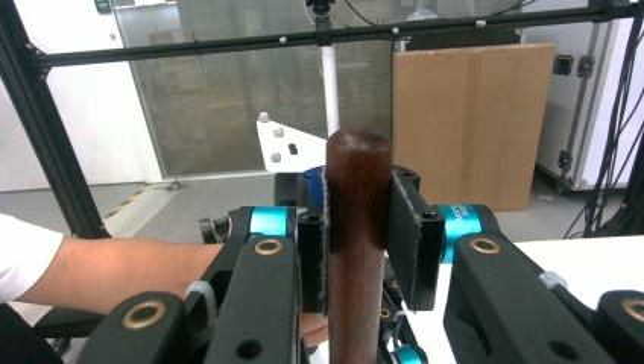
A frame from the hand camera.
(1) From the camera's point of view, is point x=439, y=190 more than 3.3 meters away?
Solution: no
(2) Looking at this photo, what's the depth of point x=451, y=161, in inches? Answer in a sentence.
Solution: The camera sees point x=451, y=161 at a depth of 71 inches.
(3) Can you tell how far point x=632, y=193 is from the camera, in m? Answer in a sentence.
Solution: The camera sees point x=632, y=193 at a depth of 1.11 meters.
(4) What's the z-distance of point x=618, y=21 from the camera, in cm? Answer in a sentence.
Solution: Point x=618, y=21 appears at a camera distance of 155 centimeters.
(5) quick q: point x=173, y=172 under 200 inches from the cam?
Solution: yes
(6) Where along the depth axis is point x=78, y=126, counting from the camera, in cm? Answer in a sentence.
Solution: Seen from the camera, point x=78, y=126 lies at a depth of 258 centimeters.
